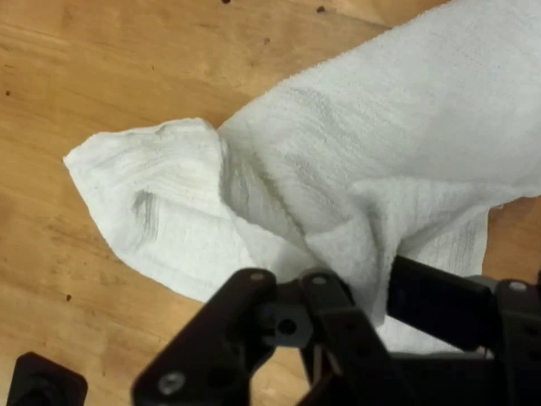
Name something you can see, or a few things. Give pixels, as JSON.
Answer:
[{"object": "cloth", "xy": [412, 113]}]

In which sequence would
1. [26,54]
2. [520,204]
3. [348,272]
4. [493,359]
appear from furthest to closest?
[26,54] → [520,204] → [348,272] → [493,359]

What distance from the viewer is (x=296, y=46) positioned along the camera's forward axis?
31.8 centimetres

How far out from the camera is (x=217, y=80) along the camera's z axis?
339 mm

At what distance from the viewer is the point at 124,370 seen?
395mm

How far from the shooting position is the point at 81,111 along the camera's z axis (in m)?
0.378

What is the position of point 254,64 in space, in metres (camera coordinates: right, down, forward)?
(-0.012, -0.110, 0.328)

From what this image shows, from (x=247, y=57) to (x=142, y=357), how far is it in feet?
0.926

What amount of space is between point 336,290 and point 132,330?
321 millimetres

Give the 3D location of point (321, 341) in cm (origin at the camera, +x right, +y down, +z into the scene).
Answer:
(1.2, 3.4, 9.9)

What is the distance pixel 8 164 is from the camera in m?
0.405

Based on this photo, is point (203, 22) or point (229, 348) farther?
point (203, 22)

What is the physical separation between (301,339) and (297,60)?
9.84 inches

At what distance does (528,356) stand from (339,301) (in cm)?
4.4

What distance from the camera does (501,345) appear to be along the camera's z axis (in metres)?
0.087

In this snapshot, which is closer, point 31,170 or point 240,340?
point 240,340

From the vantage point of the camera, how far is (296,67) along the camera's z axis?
1.046 ft

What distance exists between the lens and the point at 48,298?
40.8 centimetres
